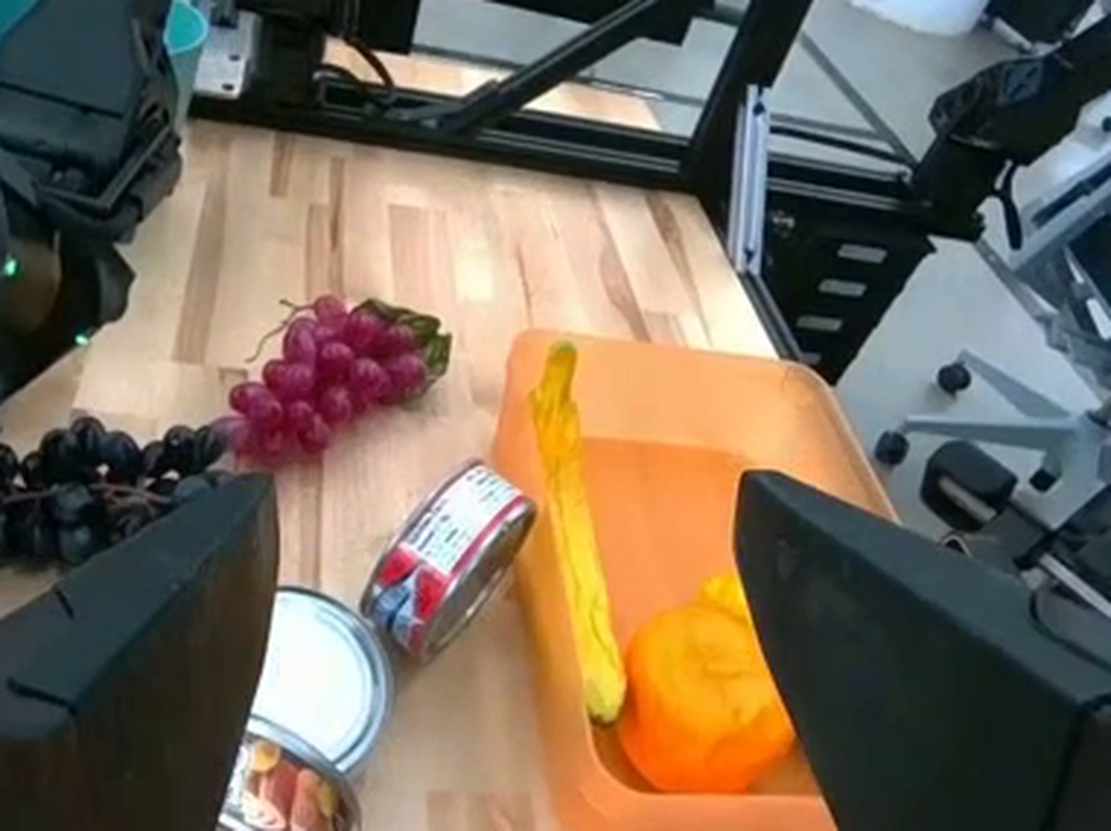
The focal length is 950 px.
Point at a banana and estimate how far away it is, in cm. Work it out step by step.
Pixel: (552, 400)
Edge pixels: (549, 353), (606, 725)
Apparent size = sqrt((606 - 549)**2 + (725 - 353)**2) = 376 px
Physical size ~ 17.6 cm
Distance = focal length * physical size / apparent size = 950 * 17.6 / 376 = 44.5 cm
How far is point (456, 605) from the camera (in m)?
0.394
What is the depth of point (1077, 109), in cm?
76.1
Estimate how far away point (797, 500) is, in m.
0.096
